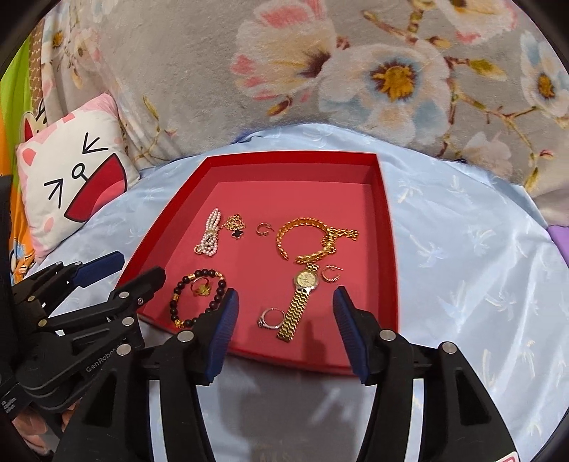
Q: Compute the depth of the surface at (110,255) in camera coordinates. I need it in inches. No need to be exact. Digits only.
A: 6
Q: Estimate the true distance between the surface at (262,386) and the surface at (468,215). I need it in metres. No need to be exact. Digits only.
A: 0.30
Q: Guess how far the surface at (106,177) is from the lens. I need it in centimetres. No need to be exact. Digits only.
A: 37
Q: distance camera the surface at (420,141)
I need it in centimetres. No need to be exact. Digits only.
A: 30
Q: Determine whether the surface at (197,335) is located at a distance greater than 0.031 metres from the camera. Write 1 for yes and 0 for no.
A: 1
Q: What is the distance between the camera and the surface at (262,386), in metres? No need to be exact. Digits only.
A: 0.14
